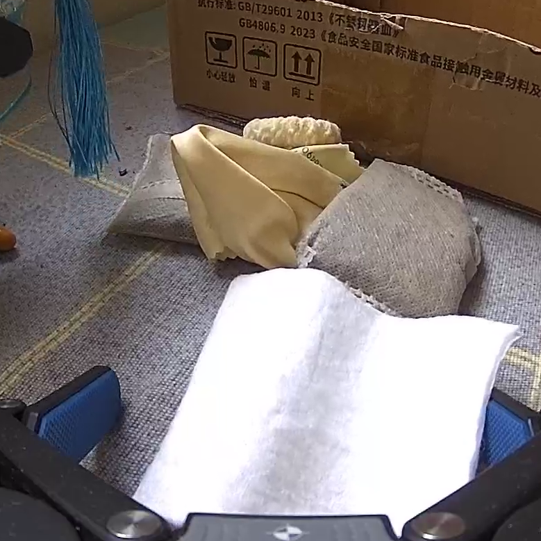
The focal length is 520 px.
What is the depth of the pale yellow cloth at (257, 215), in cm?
19.3
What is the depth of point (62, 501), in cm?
6.0
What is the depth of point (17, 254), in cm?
19.7
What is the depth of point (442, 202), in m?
0.21
